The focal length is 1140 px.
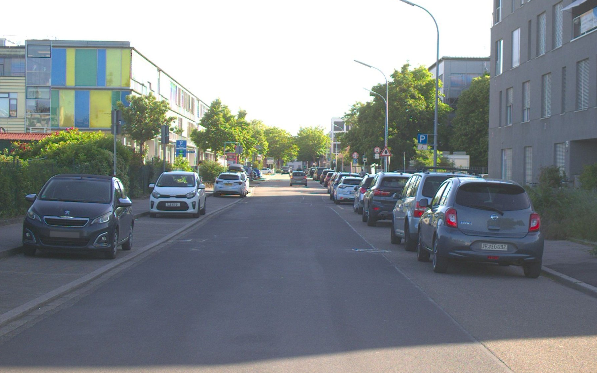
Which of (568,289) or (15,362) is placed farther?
(568,289)

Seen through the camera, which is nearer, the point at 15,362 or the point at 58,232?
the point at 15,362

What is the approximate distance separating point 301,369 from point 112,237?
1118 cm

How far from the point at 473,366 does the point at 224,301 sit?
4.79m

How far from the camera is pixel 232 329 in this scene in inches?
440

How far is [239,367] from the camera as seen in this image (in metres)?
8.89

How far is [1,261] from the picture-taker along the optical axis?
18042 mm

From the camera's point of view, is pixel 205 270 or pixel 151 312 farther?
pixel 205 270

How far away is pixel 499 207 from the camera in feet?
57.2

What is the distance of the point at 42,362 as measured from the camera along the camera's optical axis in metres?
8.99

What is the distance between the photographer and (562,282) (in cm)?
1755

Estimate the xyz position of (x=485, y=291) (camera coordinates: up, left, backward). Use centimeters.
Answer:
(-141, -252, -1534)

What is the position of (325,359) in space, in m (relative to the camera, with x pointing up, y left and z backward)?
(-1.41, -0.22, -9.28)

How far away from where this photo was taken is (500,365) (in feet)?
30.5

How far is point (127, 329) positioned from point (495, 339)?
3.53m

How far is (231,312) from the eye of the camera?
1230 centimetres

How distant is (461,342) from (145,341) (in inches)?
114

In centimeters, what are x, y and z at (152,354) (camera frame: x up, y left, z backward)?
(-139, 122, -949)

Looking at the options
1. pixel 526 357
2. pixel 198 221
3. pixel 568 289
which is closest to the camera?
pixel 526 357

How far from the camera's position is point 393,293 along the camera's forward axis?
1449 centimetres

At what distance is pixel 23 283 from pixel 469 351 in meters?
7.31

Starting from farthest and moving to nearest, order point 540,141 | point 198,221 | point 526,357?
point 540,141 > point 198,221 > point 526,357

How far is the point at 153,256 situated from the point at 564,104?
145ft
